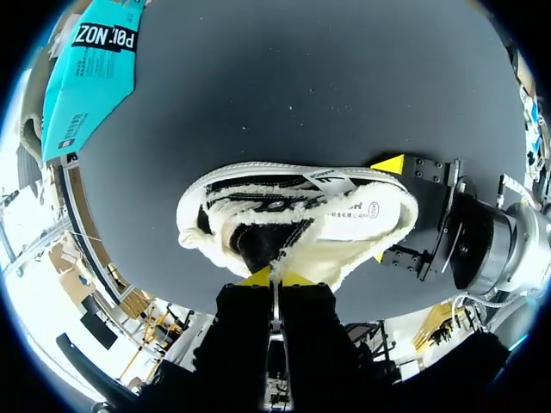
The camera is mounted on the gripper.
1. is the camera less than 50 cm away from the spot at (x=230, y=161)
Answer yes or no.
Yes
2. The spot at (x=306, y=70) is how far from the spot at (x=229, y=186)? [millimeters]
144 mm
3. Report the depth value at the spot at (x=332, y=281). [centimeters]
14.2 cm
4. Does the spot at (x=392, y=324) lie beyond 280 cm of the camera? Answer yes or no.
No
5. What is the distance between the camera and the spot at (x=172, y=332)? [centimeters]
148.5 cm
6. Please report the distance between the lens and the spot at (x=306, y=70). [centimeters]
15.3 cm
